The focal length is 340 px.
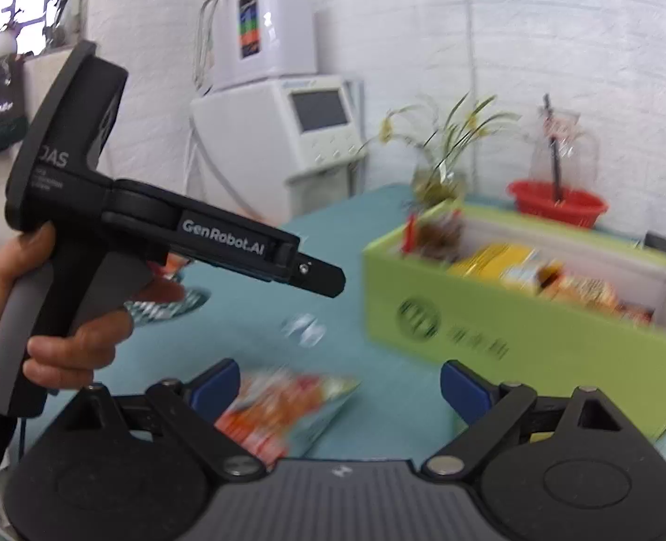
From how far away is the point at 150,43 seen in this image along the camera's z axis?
781 mm

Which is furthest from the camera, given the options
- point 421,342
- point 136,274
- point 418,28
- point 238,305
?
point 418,28

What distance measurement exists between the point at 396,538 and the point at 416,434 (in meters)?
0.20

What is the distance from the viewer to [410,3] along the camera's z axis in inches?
23.52

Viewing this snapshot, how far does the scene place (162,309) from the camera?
39.3cm

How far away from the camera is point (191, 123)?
0.93 m

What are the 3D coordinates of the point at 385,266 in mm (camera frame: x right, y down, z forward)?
(40, -3, 265)

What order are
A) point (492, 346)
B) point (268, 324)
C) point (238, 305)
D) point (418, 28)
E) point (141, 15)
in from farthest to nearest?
point (141, 15)
point (418, 28)
point (238, 305)
point (268, 324)
point (492, 346)

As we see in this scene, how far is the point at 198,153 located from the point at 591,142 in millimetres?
992

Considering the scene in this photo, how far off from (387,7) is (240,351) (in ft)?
2.59

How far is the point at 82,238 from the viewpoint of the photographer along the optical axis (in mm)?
127

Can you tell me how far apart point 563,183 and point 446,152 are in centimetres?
22.3

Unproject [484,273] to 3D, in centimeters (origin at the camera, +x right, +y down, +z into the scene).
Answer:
(12.4, 0.2, 26.8)

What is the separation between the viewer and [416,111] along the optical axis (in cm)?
71.6

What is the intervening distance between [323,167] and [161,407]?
72.4cm

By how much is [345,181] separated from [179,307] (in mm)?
605

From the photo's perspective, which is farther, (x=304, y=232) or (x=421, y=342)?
(x=304, y=232)

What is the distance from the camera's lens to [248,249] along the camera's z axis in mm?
143

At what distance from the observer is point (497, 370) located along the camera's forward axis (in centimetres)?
23.1

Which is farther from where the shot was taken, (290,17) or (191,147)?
(191,147)

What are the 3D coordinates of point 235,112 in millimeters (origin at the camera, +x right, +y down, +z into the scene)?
(-240, -383, 765)

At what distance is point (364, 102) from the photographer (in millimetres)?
797

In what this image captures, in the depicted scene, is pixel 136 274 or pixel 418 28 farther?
pixel 418 28
